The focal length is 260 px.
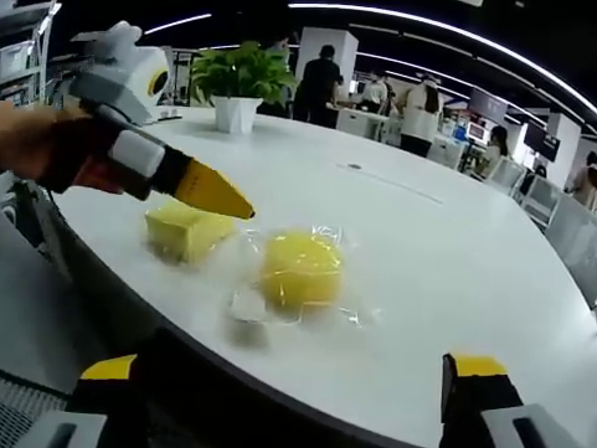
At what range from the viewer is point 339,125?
3.22m

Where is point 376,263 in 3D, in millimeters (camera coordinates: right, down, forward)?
(97, 48, 312)

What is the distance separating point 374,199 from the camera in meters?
0.50

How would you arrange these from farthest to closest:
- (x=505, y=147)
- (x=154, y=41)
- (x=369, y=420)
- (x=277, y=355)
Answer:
1. (x=154, y=41)
2. (x=505, y=147)
3. (x=277, y=355)
4. (x=369, y=420)

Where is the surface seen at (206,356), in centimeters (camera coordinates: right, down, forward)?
(-7.3, 10.4, 17.8)

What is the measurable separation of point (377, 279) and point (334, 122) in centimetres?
331.0

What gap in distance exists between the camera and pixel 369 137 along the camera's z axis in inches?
125.59

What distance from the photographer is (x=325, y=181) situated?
1.751 ft

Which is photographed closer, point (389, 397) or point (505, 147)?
point (389, 397)

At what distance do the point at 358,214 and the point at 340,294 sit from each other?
0.647ft

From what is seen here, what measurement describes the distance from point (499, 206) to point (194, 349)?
3.077 ft

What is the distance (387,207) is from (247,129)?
1.989 ft

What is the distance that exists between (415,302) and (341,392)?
0.14 meters

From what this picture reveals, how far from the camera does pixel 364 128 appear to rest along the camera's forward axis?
3.11 m

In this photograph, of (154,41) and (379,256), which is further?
(154,41)

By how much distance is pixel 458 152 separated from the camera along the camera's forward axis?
8.843 feet

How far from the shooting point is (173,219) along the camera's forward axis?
25.9 centimetres

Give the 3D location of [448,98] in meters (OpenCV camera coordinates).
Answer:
(3.559, -3.067, 4.984)

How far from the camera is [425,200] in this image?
552mm

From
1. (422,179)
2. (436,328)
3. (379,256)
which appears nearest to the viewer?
(436,328)

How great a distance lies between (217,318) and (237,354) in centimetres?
4.0

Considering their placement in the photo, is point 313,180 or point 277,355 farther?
point 313,180

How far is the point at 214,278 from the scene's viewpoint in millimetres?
248
